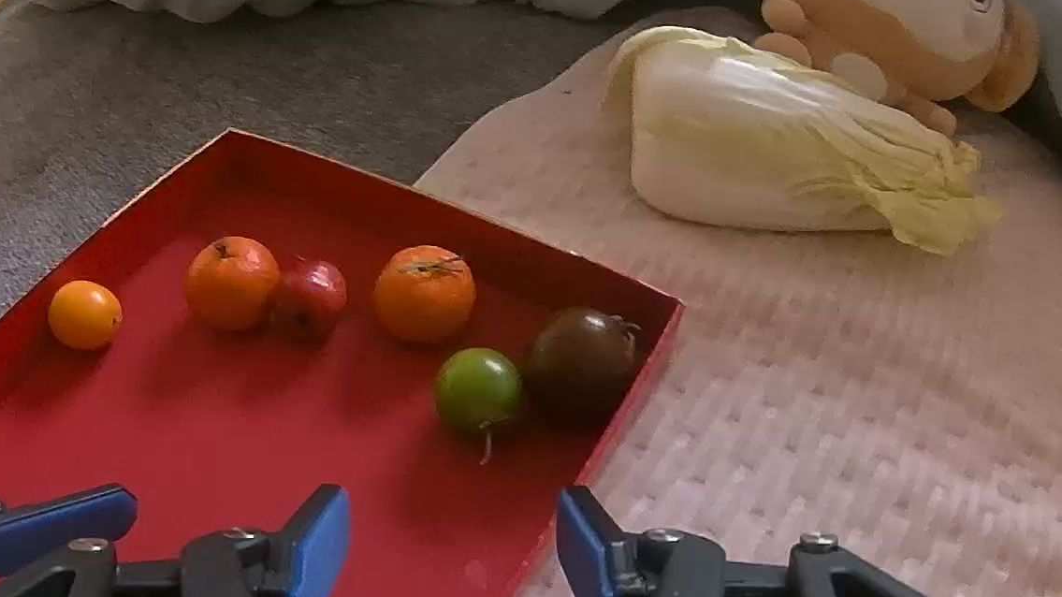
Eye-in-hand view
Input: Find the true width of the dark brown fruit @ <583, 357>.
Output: ~3.6 cm
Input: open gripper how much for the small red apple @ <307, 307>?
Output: ~2.8 cm
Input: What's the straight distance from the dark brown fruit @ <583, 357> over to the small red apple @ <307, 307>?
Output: ~10.8 cm
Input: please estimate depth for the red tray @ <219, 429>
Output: ~25.9 cm
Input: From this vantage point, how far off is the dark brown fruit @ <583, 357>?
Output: ~22.9 cm
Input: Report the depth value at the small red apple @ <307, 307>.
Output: ~26.7 cm
